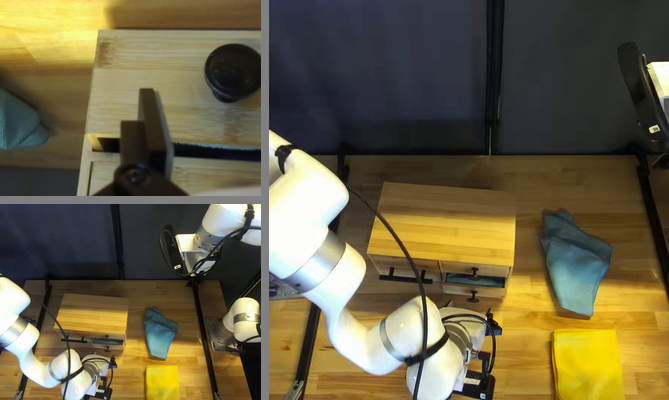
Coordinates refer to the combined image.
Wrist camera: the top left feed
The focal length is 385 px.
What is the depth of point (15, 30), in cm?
27.2
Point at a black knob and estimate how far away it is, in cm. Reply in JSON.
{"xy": [234, 72], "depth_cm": 19.4}
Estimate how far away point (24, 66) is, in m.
0.323
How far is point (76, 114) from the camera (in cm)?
41.8
